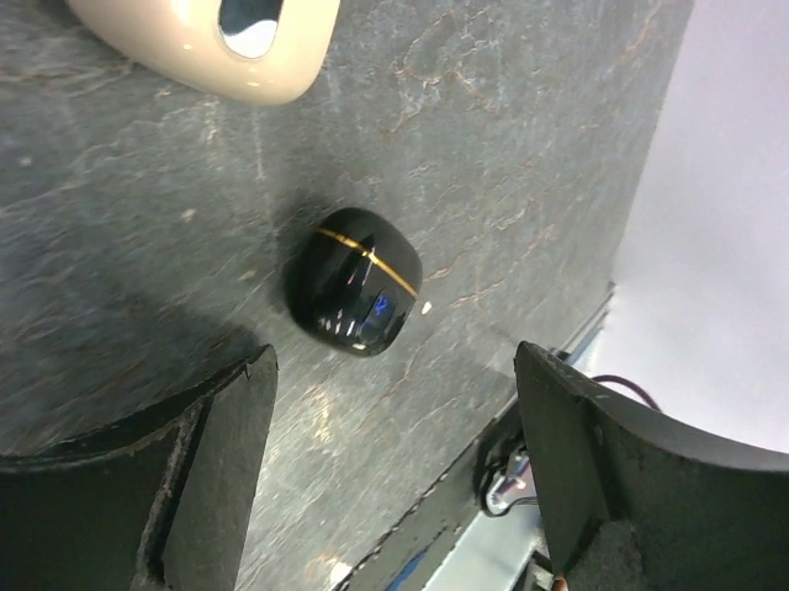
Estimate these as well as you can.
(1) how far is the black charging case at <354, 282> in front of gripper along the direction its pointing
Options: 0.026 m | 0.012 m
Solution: 0.012 m
